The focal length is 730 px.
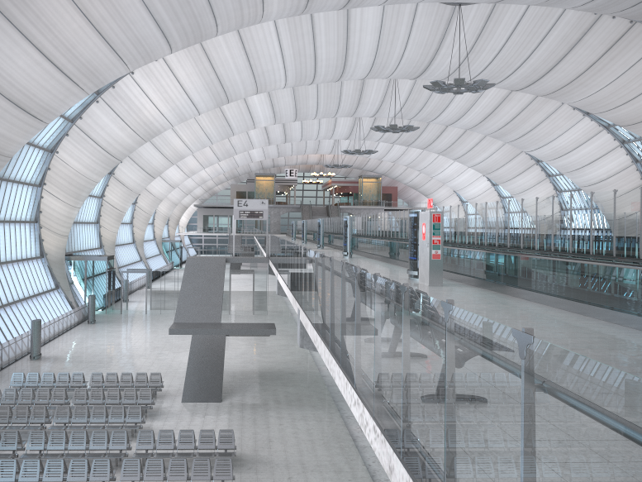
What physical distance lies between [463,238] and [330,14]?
866 inches

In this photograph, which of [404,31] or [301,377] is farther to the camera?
[404,31]

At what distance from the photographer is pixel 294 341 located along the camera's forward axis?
133 ft

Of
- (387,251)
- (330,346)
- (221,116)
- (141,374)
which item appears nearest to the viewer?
(330,346)

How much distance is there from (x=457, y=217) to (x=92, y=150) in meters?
27.7

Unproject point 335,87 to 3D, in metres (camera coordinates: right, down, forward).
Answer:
(1.19, -13.10, 62.12)

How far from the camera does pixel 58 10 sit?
2519 cm

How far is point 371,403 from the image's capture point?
5.57 meters

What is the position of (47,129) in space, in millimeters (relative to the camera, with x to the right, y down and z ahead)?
(-15162, -6179, 39863)

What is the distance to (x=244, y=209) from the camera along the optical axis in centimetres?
3292

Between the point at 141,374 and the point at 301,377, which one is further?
the point at 301,377

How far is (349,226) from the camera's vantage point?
33.0 metres

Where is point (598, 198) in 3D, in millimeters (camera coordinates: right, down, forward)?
(5686, -888, 15247)

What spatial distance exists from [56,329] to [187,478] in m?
26.3

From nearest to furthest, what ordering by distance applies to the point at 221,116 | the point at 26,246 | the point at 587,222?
the point at 587,222
the point at 26,246
the point at 221,116

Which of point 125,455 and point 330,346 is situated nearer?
point 330,346

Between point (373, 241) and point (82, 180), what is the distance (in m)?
22.4

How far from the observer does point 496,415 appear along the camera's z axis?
2.82 meters

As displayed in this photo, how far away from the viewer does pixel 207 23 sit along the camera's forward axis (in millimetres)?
29754

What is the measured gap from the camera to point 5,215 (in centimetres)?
3891

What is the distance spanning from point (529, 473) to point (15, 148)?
31198mm

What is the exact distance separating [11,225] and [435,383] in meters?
41.2

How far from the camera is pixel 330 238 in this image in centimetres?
5034
